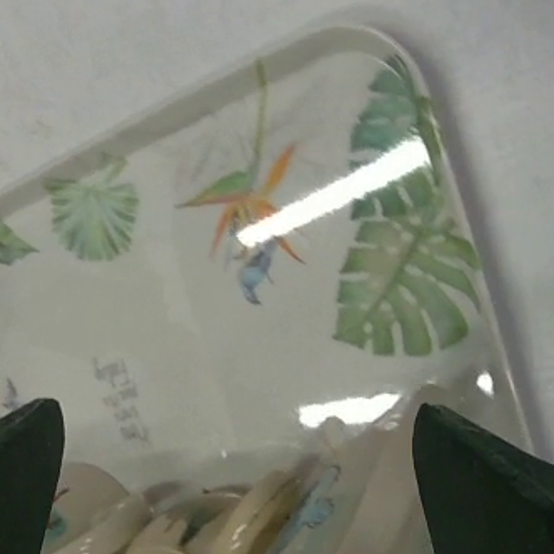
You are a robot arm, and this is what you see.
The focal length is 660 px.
How far forward until the jaws are level with the leaf-patterned tray at (247, 267)? Measure in cm. Just the number.
Answer:
16.7
